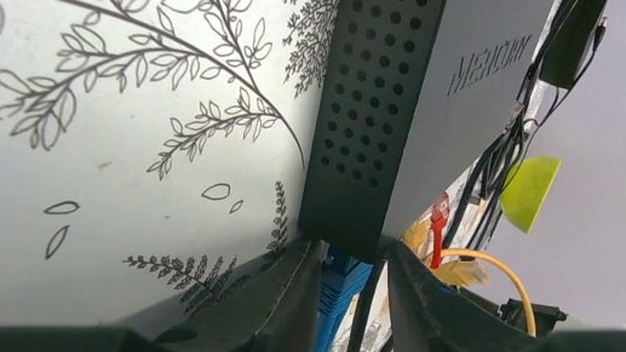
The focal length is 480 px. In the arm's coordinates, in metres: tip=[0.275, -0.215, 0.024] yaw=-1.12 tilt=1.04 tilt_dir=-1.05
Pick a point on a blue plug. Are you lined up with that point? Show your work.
Blue plug: at (338, 284)
Going straight down, the gripper lands at: (349, 247)
Offset right in the picture ≈ -0.007 m
Offset up in the picture ≈ -0.013 m
Picture right, in the arm's axes = (cos(yaw), sin(yaw)) = (cos(-1.12), sin(-1.12)) = (0.436, -0.900)
Picture up, in the arm's axes = (-sin(yaw), cos(yaw)) = (0.900, 0.436)
Move = offset right * picture right + offset up * picture up = -0.007 * (0.436, -0.900) + (-0.013) * (0.900, 0.436) = (-0.015, 0.001) m
Goal = tip + move = (0.275, -0.215) + (-0.015, 0.001) = (0.260, -0.214) m
Length of the move = sqrt((-0.015)^2 + 0.001^2) = 0.015 m
Lined up (within 0.02 m)? 0.015 < 0.02, so yes
